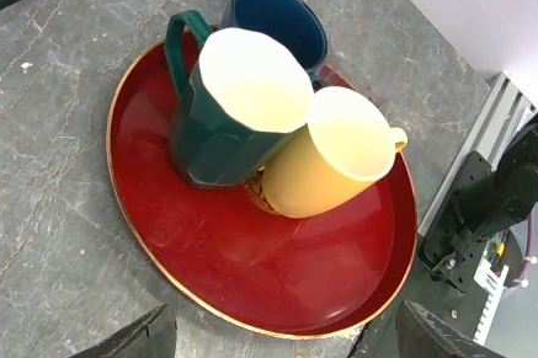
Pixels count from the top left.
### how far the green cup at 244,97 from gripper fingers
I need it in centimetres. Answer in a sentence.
Distance from the claw tips to the green cup at 244,97 is estimated at 20.2 cm.

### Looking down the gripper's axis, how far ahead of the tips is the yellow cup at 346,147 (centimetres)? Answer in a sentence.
The axial distance from the jaws to the yellow cup at 346,147 is 20.7 cm.

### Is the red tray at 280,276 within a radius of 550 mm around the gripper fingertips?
yes

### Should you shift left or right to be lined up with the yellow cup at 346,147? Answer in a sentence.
The lateral correction needed for the yellow cup at 346,147 is to the right.

